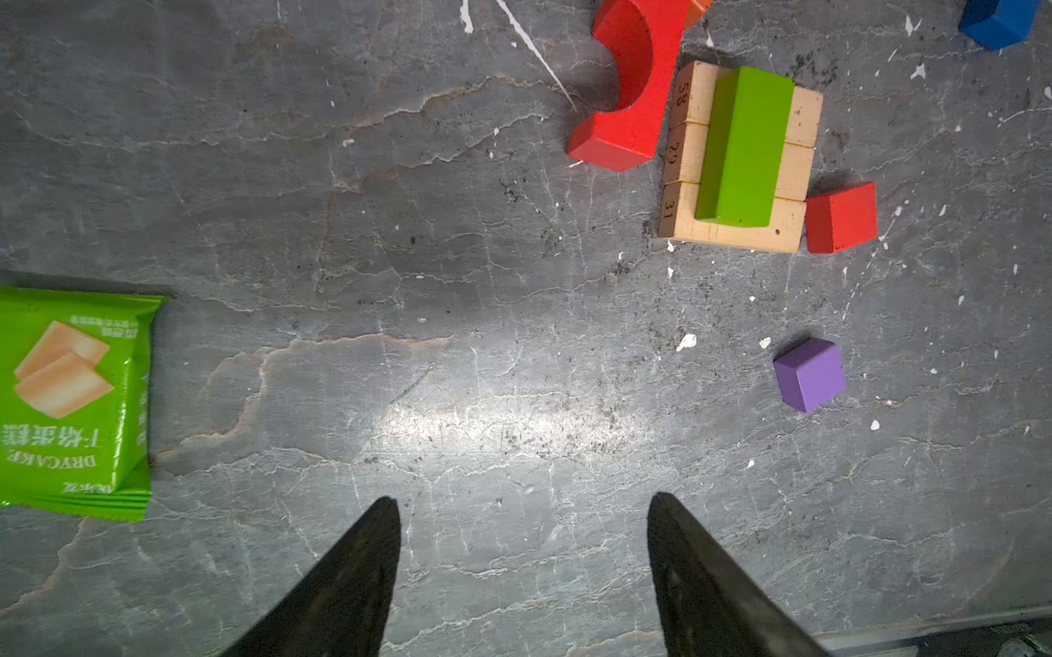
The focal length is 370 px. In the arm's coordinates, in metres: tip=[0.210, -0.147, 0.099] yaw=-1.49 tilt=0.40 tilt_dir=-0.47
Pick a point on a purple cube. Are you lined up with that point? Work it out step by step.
Purple cube: pixel (808, 370)
Where the gripper would land: (481, 396)
Gap right in the picture ≈ 0.183 m
Gap up in the picture ≈ 0.005 m
Picture right, in the arm's axes = (cos(yaw), sin(yaw)) = (cos(-1.49), sin(-1.49)) = (0.081, -0.997)
Picture up, in the arm's axes = (-sin(yaw), cos(yaw)) = (0.997, 0.081)
Move = gap right × picture right + gap up × picture up = 0.183 × (0.081, -0.997) + 0.005 × (0.997, 0.081) = (0.020, -0.182) m
Target = tip + move = (0.210, -0.147) + (0.020, -0.182) = (0.230, -0.329) m
Length of the move = √(0.020² + (-0.182)²) = 0.183 m
Lined up (within 0.02 m)? 0.183 ≥ 0.02, so no
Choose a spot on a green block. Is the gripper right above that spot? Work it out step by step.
Green block: pixel (754, 94)
Where the gripper would land: (481, 396)
Gap right in the picture ≈ 0.118 m
Gap up in the picture ≈ 0.130 m
Picture right, in the arm's axes = (cos(yaw), sin(yaw)) = (cos(-1.49), sin(-1.49)) = (0.081, -0.997)
Picture up, in the arm's axes = (-sin(yaw), cos(yaw)) = (0.997, 0.081)
Move = gap right × picture right + gap up × picture up = 0.118 × (0.081, -0.997) + 0.130 × (0.997, 0.081) = (0.139, -0.107) m
Target = tip + move = (0.210, -0.147) + (0.139, -0.107) = (0.349, -0.254) m
Length of the move = √(0.139² + (-0.107)²) = 0.175 m
Lined up (within 0.02 m)? 0.175 ≥ 0.02, so no
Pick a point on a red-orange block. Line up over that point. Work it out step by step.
Red-orange block: pixel (841, 215)
Where the gripper would land: (481, 396)
Gap right in the picture ≈ 0.192 m
Gap up in the picture ≈ 0.085 m
Picture right, in the arm's axes = (cos(yaw), sin(yaw)) = (cos(-1.49), sin(-1.49)) = (0.081, -0.997)
Picture up, in the arm's axes = (-sin(yaw), cos(yaw)) = (0.997, 0.081)
Move = gap right × picture right + gap up × picture up = 0.192 × (0.081, -0.997) + 0.085 × (0.997, 0.081) = (0.100, -0.185) m
Target = tip + move = (0.210, -0.147) + (0.100, -0.185) = (0.310, -0.332) m
Length of the move = √(0.100² + (-0.185)²) = 0.210 m
Lined up to begin with (within 0.02 m)? 0.210 ≥ 0.02, so no
